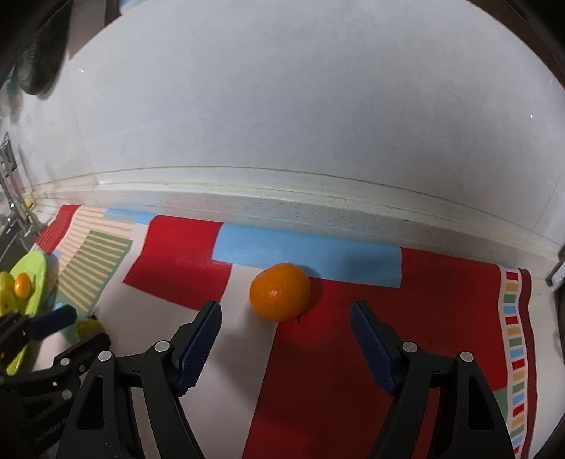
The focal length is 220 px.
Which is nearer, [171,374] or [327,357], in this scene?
[171,374]

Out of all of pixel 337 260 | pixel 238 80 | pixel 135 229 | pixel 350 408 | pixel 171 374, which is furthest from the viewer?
pixel 135 229

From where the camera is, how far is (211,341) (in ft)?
0.318

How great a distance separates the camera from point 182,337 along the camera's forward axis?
8.0 cm

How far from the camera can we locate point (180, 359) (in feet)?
0.218

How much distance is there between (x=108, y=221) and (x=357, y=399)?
32.1 cm

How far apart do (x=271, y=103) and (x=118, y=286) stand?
20.8 cm

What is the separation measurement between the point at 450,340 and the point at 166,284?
0.772 feet

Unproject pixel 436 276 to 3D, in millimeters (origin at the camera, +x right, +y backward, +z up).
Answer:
(127, -150, -29)

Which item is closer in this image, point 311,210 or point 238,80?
point 238,80

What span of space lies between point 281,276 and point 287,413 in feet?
0.286

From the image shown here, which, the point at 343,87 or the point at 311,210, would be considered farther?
the point at 311,210

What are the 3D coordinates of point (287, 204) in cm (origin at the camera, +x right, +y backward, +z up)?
(0.1, -17.6, 3.1)

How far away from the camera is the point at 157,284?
0.163 m

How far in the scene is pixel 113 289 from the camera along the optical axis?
15.7 centimetres

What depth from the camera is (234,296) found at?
0.521ft

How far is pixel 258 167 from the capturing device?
0.176 metres

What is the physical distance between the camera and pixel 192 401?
0.102 meters

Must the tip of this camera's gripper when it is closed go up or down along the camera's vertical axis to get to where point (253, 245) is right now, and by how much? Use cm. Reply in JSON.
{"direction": "up", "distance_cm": 3.4}

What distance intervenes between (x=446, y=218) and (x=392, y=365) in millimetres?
156

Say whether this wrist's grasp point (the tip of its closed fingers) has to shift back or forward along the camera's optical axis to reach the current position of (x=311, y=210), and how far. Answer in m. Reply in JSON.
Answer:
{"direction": "forward", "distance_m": 0.046}

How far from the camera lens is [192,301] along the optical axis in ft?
0.507

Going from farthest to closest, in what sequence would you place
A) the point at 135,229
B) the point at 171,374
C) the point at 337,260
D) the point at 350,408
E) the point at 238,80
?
the point at 135,229 > the point at 337,260 > the point at 238,80 > the point at 350,408 > the point at 171,374

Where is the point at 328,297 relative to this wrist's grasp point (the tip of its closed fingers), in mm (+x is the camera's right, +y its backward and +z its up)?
(30, -24, -3)

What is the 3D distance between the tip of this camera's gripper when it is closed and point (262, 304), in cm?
1.6

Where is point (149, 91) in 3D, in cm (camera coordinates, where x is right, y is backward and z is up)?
(-12.2, -13.1, 13.7)

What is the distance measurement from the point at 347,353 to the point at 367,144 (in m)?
0.148
